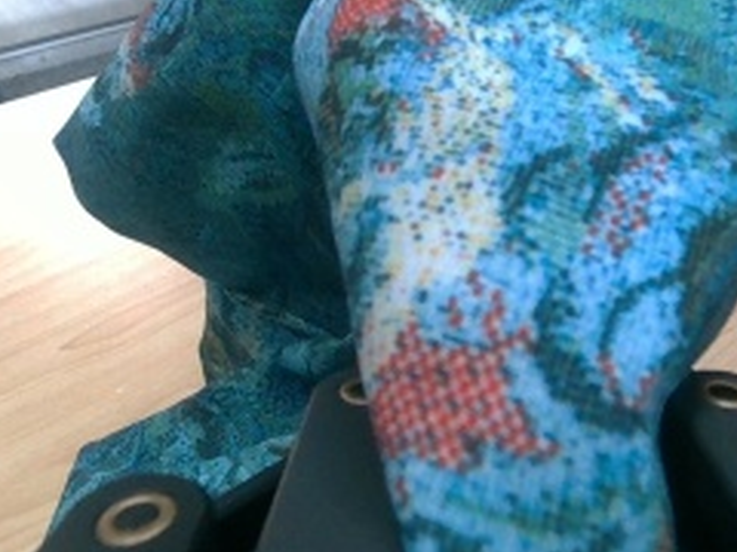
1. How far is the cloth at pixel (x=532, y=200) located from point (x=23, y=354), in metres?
My estimate is 0.312 metres.
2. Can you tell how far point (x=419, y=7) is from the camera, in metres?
Depth: 0.074 metres.
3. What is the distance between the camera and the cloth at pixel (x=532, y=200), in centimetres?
Close to 6.5 centimetres.
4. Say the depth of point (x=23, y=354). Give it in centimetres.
About 32.1 centimetres from the camera.
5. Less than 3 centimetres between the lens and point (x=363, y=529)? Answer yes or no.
no
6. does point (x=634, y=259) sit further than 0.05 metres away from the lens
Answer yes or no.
yes
